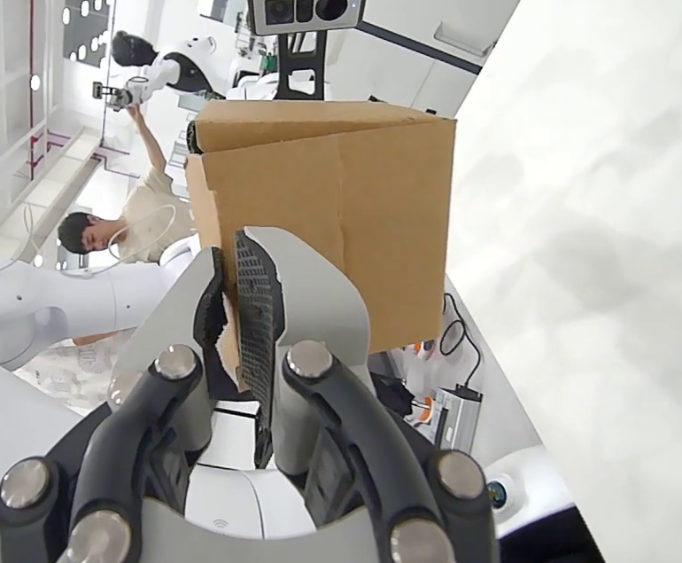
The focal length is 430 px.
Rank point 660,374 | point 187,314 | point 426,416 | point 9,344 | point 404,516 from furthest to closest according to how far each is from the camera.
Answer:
point 426,416 > point 9,344 > point 660,374 > point 187,314 > point 404,516

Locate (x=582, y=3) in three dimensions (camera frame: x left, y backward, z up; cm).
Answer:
(-25.8, -46.8, 29.5)

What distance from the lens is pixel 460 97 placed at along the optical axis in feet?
3.15

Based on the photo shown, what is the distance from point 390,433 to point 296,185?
8.6 centimetres

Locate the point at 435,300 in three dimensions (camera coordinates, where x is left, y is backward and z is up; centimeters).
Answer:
(-3.6, -17.8, -0.8)

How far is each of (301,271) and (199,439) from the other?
4.5 centimetres

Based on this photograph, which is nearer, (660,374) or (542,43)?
(660,374)

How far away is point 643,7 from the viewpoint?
1.310ft

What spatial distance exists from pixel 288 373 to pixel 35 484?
0.05 meters

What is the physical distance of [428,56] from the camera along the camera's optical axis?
0.90 metres

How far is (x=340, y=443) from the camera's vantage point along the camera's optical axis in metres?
0.08

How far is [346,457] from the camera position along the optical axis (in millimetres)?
76

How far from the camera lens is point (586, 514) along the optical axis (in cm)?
35.3

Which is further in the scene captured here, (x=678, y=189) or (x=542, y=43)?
(x=542, y=43)

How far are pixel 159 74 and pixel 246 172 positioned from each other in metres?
1.97

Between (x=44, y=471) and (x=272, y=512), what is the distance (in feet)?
1.18

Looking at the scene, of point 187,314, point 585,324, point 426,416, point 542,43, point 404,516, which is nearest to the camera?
point 404,516

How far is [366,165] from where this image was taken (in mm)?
144

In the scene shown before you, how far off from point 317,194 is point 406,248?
4.3cm

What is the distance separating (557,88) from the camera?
0.48 meters

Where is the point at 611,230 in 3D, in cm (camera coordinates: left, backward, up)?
(-22.8, -39.1, 4.3)

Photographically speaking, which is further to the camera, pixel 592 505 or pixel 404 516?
pixel 592 505

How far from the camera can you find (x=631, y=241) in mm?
373
